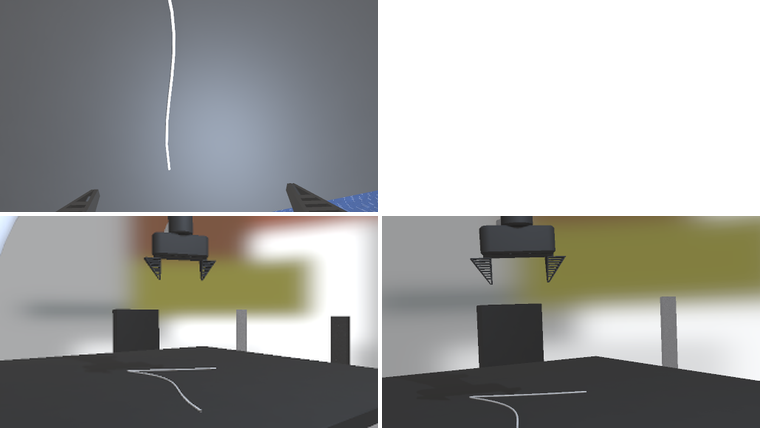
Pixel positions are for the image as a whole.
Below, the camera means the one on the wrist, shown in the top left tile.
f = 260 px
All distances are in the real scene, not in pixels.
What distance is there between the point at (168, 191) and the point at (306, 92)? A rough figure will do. approximately 0.28 m
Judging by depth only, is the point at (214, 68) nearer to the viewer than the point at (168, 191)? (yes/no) yes
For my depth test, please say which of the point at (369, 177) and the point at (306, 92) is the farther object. the point at (369, 177)
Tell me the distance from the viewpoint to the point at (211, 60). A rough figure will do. approximately 0.35 m
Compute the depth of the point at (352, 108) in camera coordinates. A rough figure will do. approximately 0.39 m
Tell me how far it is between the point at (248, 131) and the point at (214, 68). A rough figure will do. approximately 0.12 m
